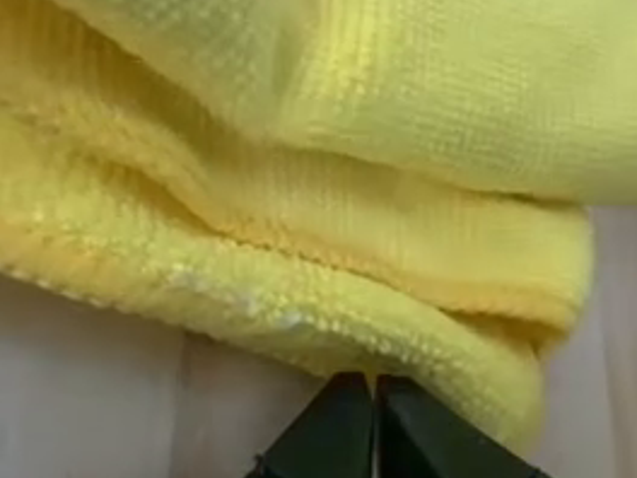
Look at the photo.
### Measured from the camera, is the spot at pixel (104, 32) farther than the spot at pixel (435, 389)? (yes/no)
No

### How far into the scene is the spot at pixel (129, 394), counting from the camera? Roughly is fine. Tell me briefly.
Around 9 cm.

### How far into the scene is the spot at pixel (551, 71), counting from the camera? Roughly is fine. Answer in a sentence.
The spot at pixel (551, 71) sits about 10 cm away.

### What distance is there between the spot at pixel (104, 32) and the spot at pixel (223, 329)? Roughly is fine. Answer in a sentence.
That's roughly 4 cm.

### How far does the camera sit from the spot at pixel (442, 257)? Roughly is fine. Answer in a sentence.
That's 11 cm.

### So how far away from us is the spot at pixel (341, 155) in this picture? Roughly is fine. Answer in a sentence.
I'd estimate 10 cm.

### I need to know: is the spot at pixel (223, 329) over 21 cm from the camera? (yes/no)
No

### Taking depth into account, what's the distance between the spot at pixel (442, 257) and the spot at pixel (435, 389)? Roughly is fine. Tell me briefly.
Around 2 cm.

